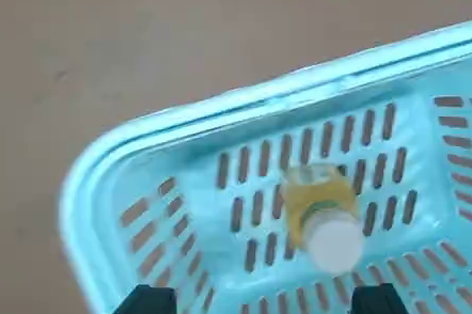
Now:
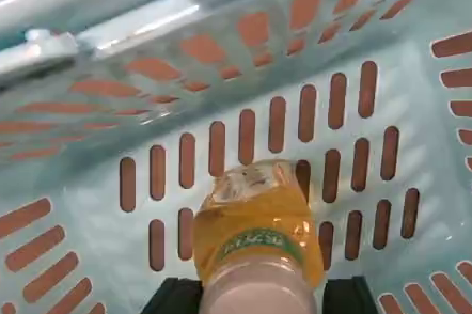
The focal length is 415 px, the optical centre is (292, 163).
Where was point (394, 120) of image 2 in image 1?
[404, 143]
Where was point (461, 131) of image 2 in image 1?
[448, 155]
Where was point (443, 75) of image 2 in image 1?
[439, 118]
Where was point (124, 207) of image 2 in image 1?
[219, 186]
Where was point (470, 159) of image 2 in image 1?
[452, 173]
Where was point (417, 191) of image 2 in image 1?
[415, 192]
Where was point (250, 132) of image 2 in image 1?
[308, 143]
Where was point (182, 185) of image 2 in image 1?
[259, 175]
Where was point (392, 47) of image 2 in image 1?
[406, 96]
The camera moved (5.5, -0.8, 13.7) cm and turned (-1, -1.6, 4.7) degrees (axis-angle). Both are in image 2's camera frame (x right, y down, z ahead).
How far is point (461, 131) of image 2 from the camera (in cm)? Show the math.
Match in image 1: (448, 155)
Lens distortion: small
Corrected for the turn = (448, 155) rotated by (1, 1.6, -4.7) degrees = (460, 134)
Parallax in y = 134 − 131 = 3 px, too small to triangulate
Depth ≈ 26.3 cm
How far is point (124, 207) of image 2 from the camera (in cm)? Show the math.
Match in image 1: (219, 186)
Lens distortion: small
Corrected for the turn = (219, 186) rotated by (1, 1.6, -4.7) degrees = (233, 184)
Parallax in x = 233 − 124 = 109 px
Pixels from centre = 233 − 292 = -59 px
Depth = (focal length × move right − pixels from centre × move ahead) ÷ parallax = (415 × 5.5 − (-59) × 13.7) ÷ 109 = (2282.5 − (-808.3)) ÷ 109 = 3090.8 ÷ 109 = 28.4 cm
